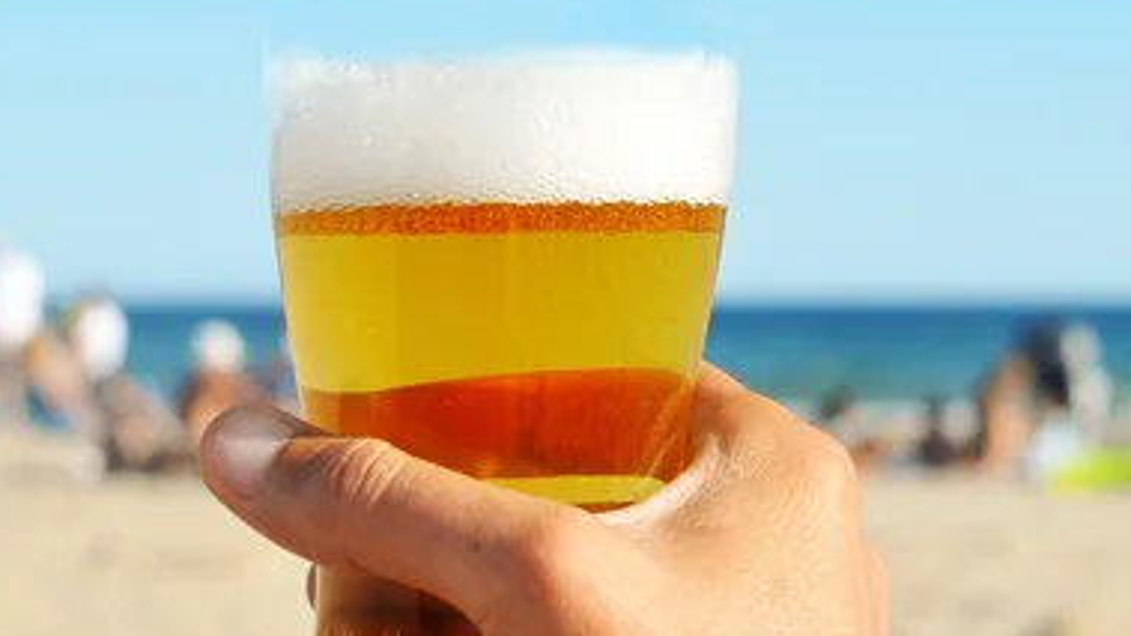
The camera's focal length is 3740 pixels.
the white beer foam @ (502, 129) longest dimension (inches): 3
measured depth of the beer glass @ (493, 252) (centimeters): 60
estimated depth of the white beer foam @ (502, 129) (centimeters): 61
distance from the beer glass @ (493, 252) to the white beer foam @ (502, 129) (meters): 0.02
